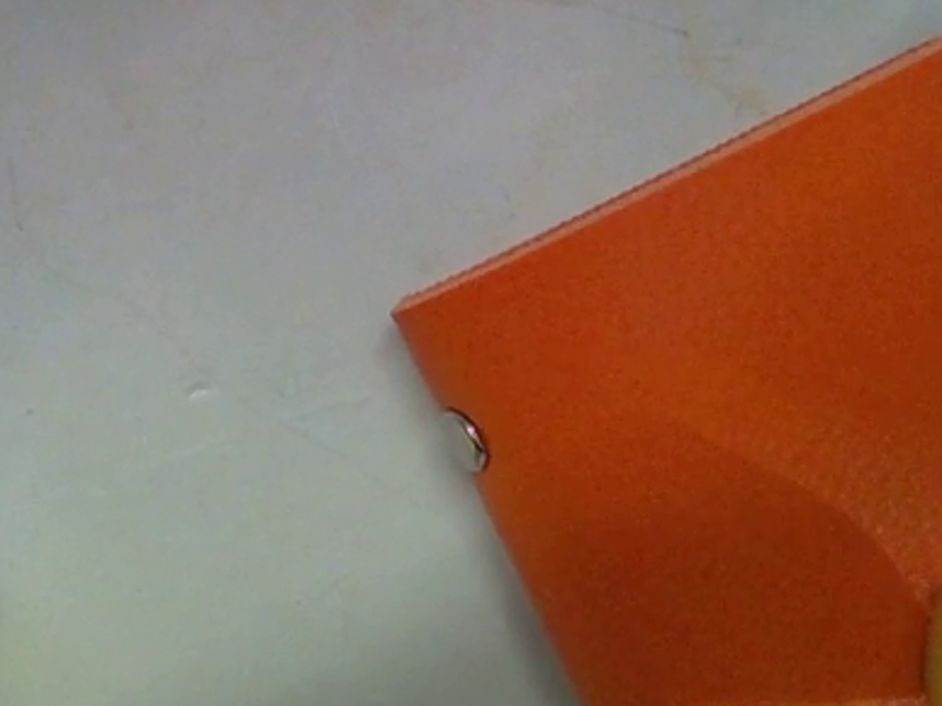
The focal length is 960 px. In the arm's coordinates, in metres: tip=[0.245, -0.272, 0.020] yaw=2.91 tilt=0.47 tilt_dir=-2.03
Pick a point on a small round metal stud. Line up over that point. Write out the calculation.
Small round metal stud: at (463, 439)
Where the gripper would land: (439, 606)
Offset right in the picture ≈ 0.002 m
Offset up in the picture ≈ 0.019 m
Picture right, in the arm's axes = (cos(yaw), sin(yaw)) = (cos(2.91), sin(2.91)) = (-0.973, 0.230)
Picture up, in the arm's axes = (-sin(yaw), cos(yaw)) = (-0.230, -0.973)
Move = offset right * picture right + offset up * picture up = 0.002 * (-0.973, 0.230) + 0.019 * (-0.230, -0.973) = (-0.006, -0.018) m
Goal = tip + move = (0.245, -0.272) + (-0.006, -0.018) = (0.239, -0.290) m
Distance to move = sqrt((-0.006)^2 + (-0.018)^2) = 0.019 m
Lined up before moving (within 0.02 m)? 0.019 < 0.02, so yes
